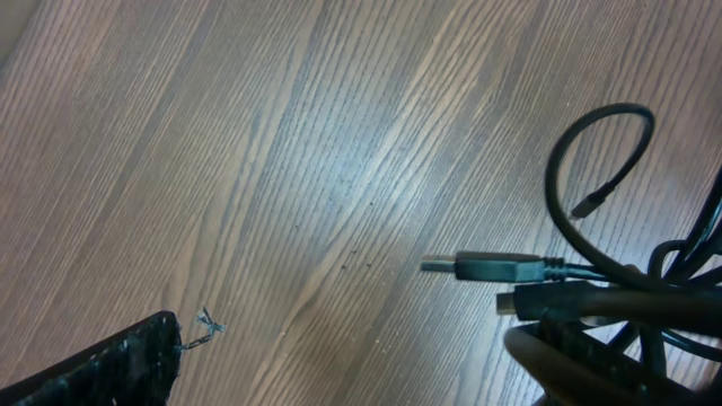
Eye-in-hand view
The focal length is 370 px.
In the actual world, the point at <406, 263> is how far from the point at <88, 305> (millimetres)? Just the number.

310

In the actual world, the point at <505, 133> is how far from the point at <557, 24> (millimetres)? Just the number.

119

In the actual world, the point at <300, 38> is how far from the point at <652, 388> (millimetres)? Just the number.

371

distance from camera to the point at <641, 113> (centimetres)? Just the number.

34.5

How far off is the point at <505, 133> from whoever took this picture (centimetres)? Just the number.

34.8

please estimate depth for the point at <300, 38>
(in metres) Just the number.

0.358

